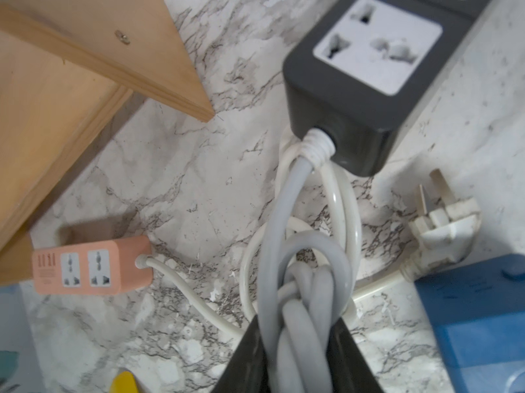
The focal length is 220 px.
The straight-line distance between the gripper tips and the white plug located at x=444, y=228 is 9.1 centimeters.
